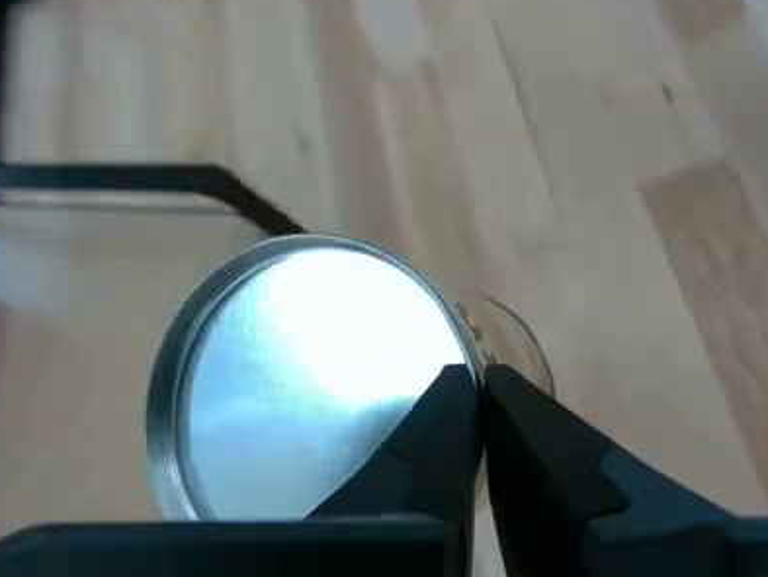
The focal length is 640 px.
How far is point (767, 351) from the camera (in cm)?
29.0
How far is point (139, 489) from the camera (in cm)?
21.1
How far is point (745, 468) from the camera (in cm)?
27.8
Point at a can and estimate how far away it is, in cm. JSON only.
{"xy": [315, 337], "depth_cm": 11.6}
